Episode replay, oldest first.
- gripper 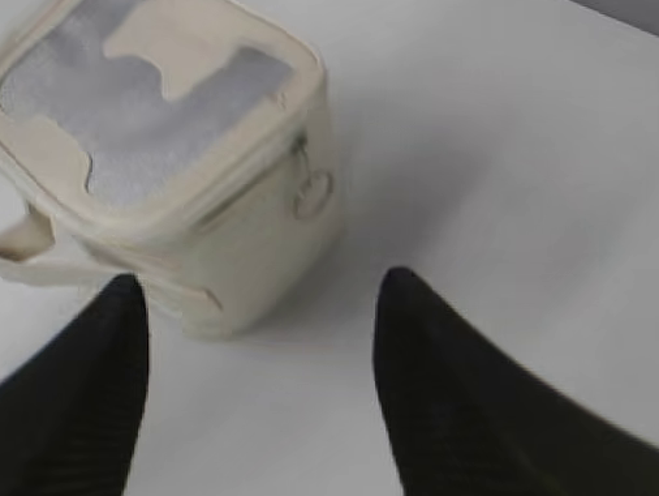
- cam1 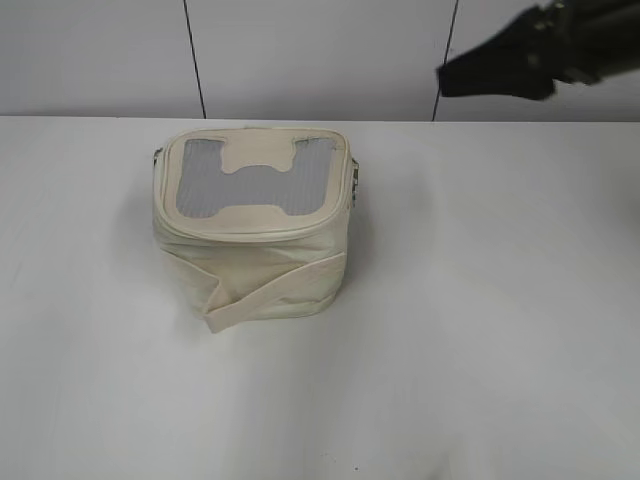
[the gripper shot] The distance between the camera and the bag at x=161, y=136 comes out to 11.5 in.
